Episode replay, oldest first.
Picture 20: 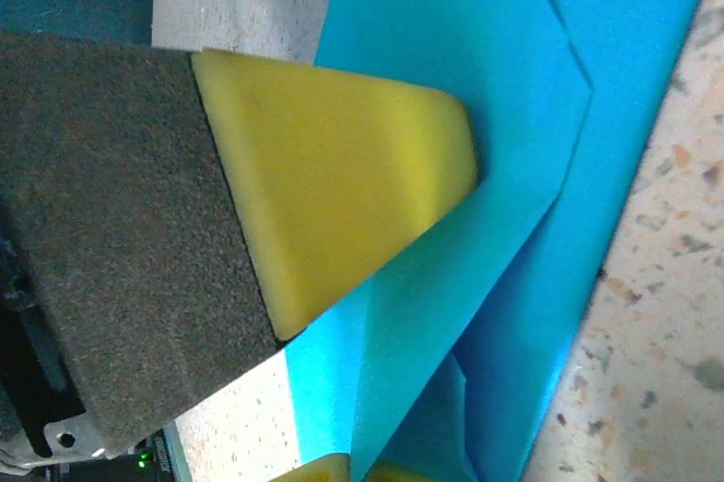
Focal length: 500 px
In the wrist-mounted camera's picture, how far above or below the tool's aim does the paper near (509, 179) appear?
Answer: up by 5.6 cm
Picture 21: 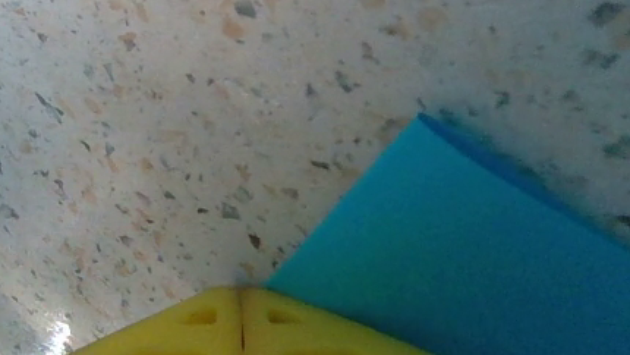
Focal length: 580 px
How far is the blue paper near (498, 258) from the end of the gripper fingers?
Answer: 4.4 cm
